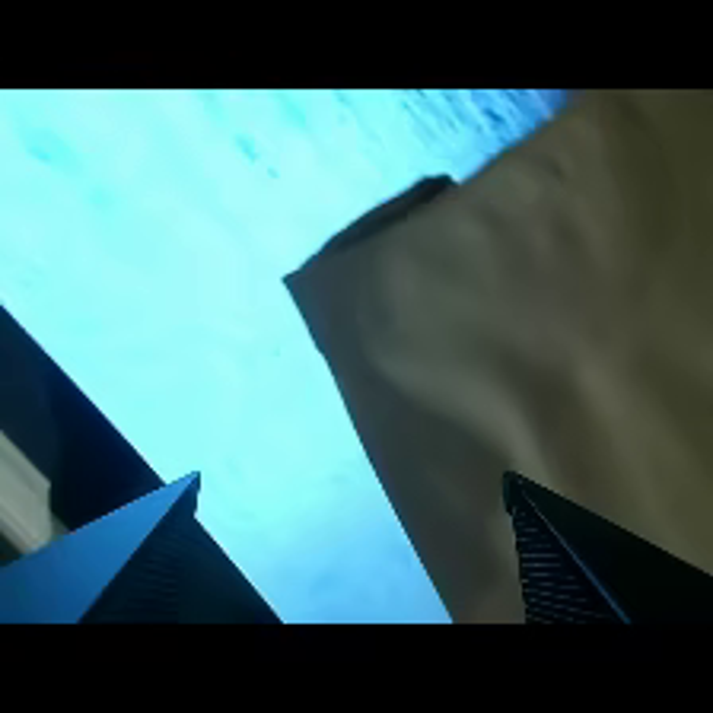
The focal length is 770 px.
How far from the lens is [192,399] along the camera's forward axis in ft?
0.789

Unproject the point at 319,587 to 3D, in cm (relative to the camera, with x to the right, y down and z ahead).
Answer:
(-0.4, 7.5, 26.2)

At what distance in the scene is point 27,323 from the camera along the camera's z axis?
0.225 metres

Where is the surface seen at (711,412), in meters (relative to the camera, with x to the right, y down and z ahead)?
(0.141, 0.016, 0.285)

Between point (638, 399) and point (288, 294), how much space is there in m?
0.134

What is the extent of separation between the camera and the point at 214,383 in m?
0.241

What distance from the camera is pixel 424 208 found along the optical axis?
246 millimetres

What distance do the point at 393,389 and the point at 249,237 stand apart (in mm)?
68

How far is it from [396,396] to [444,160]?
7.8cm

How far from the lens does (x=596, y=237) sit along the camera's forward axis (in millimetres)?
261

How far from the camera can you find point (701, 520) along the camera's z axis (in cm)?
29.3

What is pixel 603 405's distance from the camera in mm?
274

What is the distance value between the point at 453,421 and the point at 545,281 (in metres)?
0.057

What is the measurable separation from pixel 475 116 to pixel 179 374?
125 mm

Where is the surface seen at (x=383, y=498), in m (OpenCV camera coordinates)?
(0.017, 0.044, 0.262)

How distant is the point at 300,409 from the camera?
0.249 metres

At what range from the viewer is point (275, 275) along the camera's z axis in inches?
9.43

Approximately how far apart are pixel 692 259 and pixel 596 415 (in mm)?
65
